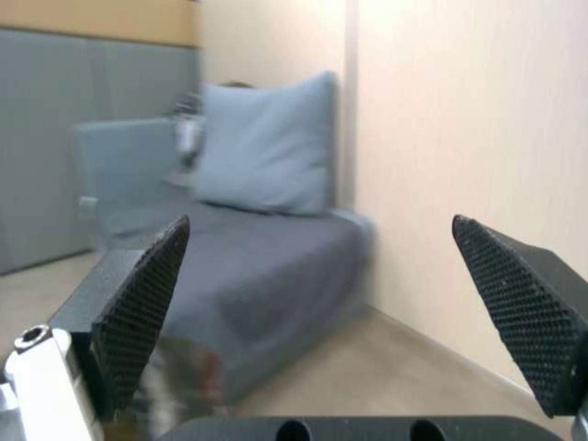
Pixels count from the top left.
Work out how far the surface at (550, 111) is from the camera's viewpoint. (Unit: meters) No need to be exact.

About 0.70 m

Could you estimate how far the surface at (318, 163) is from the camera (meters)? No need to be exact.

About 1.15 m

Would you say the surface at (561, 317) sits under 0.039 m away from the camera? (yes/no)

No

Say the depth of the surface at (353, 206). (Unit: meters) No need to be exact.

About 1.19 m

